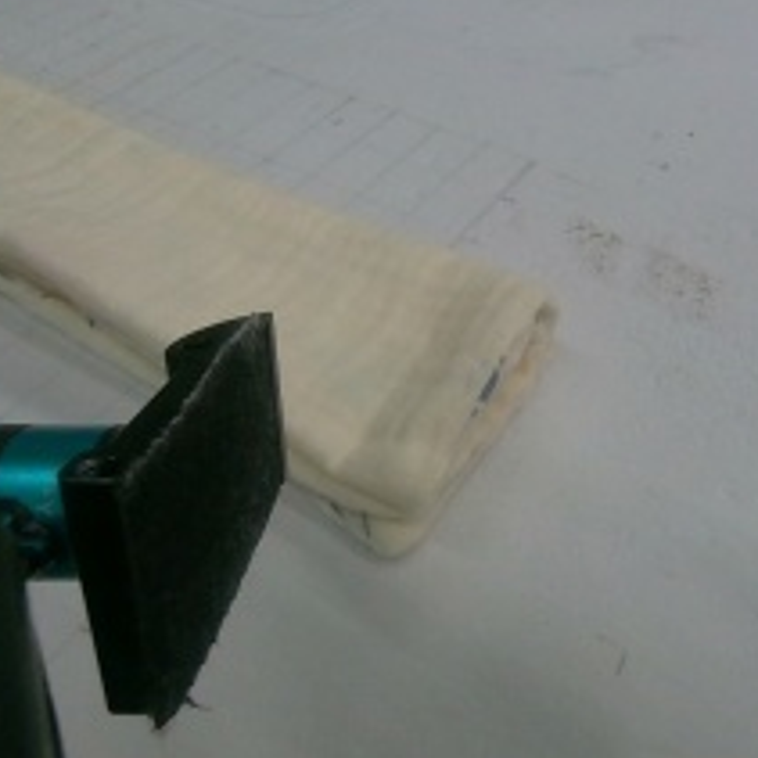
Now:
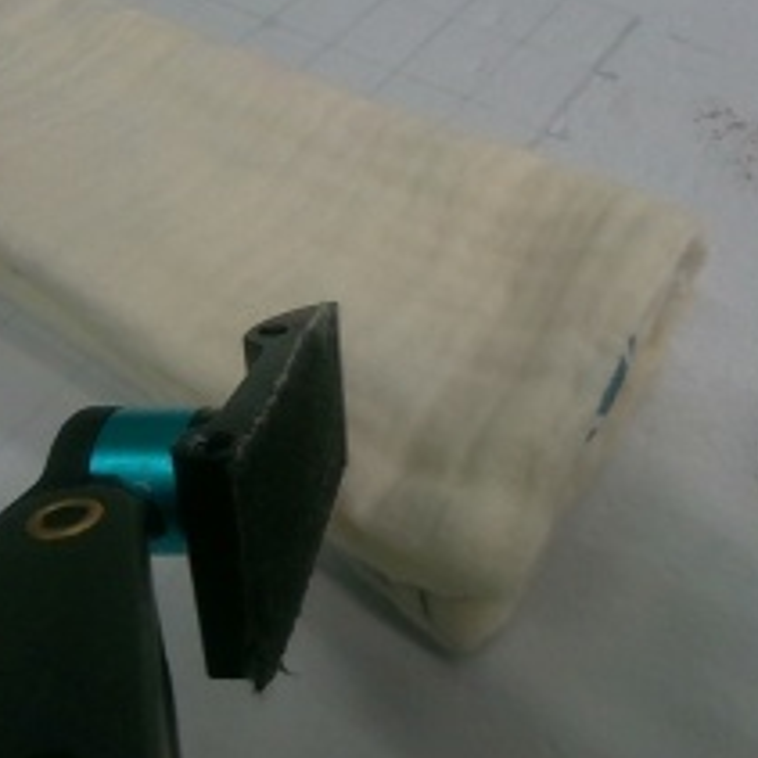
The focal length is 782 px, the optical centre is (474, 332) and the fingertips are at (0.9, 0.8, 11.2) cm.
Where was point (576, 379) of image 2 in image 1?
[467, 380]
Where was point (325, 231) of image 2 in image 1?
[312, 300]
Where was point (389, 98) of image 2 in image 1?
[354, 214]
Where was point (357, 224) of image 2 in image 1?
[333, 296]
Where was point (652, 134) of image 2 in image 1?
[536, 240]
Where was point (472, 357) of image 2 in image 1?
[407, 376]
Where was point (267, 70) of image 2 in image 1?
[272, 195]
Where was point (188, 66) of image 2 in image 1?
[218, 192]
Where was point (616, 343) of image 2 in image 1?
[491, 360]
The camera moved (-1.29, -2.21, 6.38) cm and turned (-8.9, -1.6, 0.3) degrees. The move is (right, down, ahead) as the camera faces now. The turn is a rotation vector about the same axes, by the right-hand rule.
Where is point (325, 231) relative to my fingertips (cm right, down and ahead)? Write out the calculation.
Same point in image 1: (312, 300)
Lens distortion: small
Without the rotation = (312, 300) rotated by (8.9, 1.6, -0.3) degrees = (331, 178)
Parallax in y = 178 - 231 = -53 px
Pixels from centre = 178 - 332 = -154 px
Depth = (focal length * move down - pixels from centre * move ahead) / parallax = (782 * (-2.21) - (-154) * 6.38) / (-53) = (-1728.22 - (-982.52)) / (-53) = -745.7 / (-53) = 14.1 cm
Right of the camera = (x - centre x) * depth / focal length = (325 - 474) * 14.1 / 782 = -2.7 cm
Down from the camera = (y - centre y) * depth / focal length = (231 - 332) * 14.1 / 782 = -1.8 cm
From the fingertips = (right, down, depth) - fingertips = (-2.7, -1.8, 14.1) - (0.9, 0.8, 11.2) = (-3.6, -2.6, 2.9) cm
Between the fingers? no
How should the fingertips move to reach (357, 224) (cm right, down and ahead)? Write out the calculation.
Same point in image 1: (333, 296)
Lens distortion: small
Without the rotation = (333, 296) rotated by (8.9, 1.6, -0.3) degrees = (352, 174)
Parallax in y = 174 - 224 = -50 px
Pixels from centre = 174 - 332 = -158 px
Depth = (focal length * move down - pixels from centre * move ahead) / parallax = (782 * (-2.21) - (-158) * 6.38) / (-50) = (-1728.22 - (-1008.04)) / (-50) = -720.18 / (-50) = 14.4 cm
Right of the camera = (x - centre x) * depth / focal length = (357 - 474) * 14.4 / 782 = -2.2 cm
Down from the camera = (y - centre y) * depth / focal length = (224 - 332) * 14.4 / 782 = -2.0 cm
From the fingertips = (right, down, depth) - fingertips = (-2.2, -2.0, 14.4) - (0.9, 0.8, 11.2) = (-3.1, -2.8, 3.2) cm
Between the fingers? no
